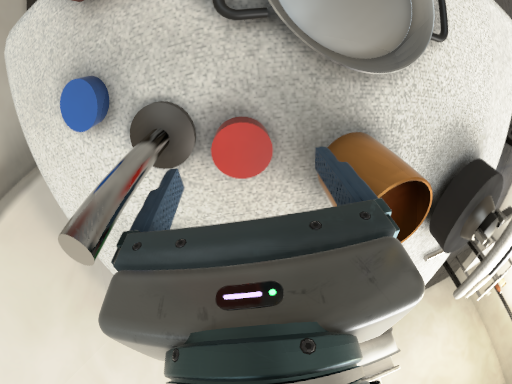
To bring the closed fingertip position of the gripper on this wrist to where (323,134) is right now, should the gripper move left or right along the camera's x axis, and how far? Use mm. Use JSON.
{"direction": "right", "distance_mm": 77}

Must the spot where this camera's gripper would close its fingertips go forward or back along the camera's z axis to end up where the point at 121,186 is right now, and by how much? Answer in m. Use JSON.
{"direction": "back", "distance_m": 0.062}

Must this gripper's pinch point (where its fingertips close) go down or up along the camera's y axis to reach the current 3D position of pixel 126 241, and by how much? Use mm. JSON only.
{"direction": "down", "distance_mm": 41}

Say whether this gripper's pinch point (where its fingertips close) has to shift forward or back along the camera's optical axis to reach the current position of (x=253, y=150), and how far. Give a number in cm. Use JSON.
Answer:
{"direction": "forward", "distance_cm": 2.0}

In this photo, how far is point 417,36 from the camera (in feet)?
0.389

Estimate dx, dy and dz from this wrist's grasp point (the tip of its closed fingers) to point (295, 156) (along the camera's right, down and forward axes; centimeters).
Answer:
(4.9, -1.8, 5.0)

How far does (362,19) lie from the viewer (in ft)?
0.411

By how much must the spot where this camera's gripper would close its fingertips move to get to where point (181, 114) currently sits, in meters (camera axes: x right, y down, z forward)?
(-0.061, -0.051, 0.007)

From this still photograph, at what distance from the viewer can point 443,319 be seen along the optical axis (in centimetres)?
205.8

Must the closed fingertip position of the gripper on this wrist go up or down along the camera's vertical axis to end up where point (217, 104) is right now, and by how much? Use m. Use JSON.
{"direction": "up", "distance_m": 0.061}

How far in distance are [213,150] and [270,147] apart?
51mm

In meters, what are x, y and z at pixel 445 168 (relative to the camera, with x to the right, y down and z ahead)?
(0.312, -0.039, 0.235)

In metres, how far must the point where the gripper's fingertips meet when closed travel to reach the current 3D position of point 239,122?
0.040

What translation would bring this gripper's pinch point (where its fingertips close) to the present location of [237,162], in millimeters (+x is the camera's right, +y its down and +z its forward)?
(-10, -8, 25)

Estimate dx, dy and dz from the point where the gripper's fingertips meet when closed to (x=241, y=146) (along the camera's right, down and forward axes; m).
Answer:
(-0.006, -0.021, 0.017)

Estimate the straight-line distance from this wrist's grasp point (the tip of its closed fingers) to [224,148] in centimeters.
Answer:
3.3

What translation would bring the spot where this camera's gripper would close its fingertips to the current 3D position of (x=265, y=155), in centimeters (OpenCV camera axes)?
(1.6, -1.4, 2.3)

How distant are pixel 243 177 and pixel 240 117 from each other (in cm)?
5.7

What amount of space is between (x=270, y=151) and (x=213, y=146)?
2.03 inches

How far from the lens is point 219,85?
0.166 m
